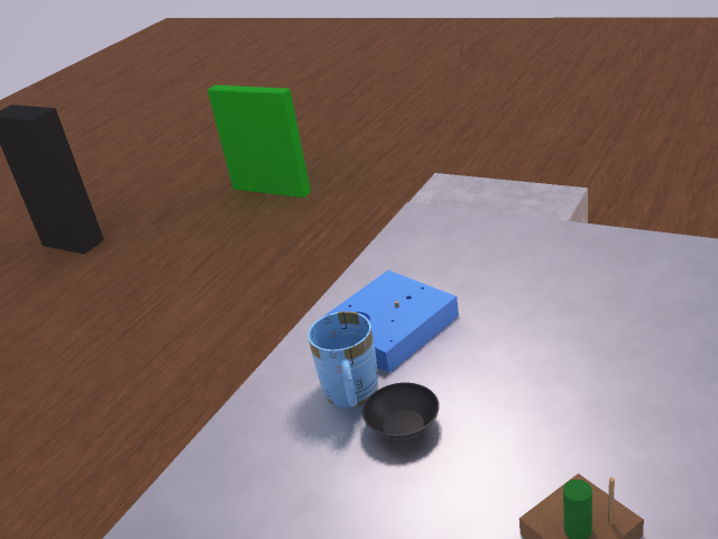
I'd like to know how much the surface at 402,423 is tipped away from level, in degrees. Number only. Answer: 0
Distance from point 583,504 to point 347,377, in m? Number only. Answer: 0.305
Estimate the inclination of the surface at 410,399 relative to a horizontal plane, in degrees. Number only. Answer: 48
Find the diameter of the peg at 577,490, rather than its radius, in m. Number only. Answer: 0.026
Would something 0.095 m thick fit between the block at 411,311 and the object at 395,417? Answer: No.
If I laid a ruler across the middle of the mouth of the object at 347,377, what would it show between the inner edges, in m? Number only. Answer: 0.072
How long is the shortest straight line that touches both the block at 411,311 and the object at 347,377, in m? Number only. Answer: 0.013
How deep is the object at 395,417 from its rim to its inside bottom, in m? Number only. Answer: 0.025
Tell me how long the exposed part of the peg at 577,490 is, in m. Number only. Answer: 0.054
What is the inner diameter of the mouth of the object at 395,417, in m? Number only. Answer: 0.085
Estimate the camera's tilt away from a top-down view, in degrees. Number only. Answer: 58
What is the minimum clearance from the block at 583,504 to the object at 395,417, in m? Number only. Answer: 0.155
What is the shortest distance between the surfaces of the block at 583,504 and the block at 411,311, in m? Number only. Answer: 0.287
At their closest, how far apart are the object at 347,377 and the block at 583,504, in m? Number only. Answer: 0.238
